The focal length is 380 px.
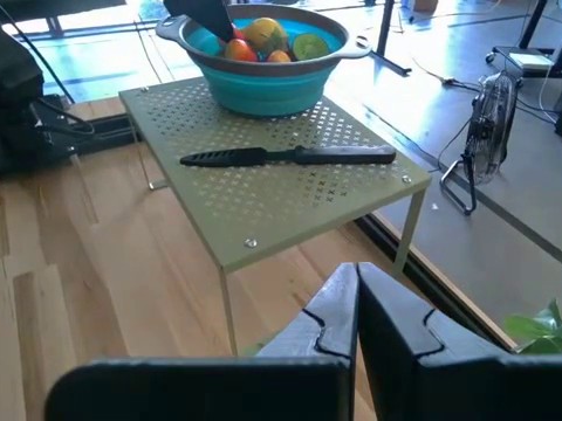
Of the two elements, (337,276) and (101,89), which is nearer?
(337,276)

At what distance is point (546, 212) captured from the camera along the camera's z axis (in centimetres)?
182.9

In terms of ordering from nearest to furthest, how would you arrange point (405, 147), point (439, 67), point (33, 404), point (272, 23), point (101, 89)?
point (33, 404) → point (272, 23) → point (405, 147) → point (101, 89) → point (439, 67)

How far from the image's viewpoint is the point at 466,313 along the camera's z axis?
41.2cm

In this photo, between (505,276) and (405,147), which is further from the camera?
(405,147)

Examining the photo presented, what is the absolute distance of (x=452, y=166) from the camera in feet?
6.593

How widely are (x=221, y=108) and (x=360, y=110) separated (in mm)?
2222

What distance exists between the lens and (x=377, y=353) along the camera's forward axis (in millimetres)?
78

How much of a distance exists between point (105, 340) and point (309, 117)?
12.93 inches

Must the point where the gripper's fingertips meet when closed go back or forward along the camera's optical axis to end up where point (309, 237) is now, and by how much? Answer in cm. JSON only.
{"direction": "forward", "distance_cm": 21.8}

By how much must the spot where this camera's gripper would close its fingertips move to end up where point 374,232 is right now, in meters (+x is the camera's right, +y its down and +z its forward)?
(0.106, 0.011, 0.404)

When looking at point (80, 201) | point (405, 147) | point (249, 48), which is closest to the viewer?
point (249, 48)

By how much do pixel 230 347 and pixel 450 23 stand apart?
481.2 centimetres

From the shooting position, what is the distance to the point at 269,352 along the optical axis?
5.9 centimetres

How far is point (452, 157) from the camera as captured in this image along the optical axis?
83.81 inches

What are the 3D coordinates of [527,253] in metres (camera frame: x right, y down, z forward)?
(1.136, 0.197, 1.617)

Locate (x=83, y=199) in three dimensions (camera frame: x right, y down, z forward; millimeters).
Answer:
(-279, -16, 573)

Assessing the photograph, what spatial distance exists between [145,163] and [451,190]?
5.600 ft

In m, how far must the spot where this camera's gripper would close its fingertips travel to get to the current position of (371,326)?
0.026

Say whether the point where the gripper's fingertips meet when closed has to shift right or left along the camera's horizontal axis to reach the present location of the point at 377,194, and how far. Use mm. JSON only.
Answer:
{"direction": "right", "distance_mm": 70}

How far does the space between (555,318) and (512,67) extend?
3496mm

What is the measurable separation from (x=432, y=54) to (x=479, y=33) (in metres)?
1.063

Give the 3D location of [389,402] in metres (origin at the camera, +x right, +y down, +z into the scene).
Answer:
(0.021, 0.037, 0.071)

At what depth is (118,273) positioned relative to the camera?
0.475 m

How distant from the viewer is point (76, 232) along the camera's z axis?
20.69 inches

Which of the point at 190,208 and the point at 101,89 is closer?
the point at 190,208

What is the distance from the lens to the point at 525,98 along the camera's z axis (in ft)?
9.232
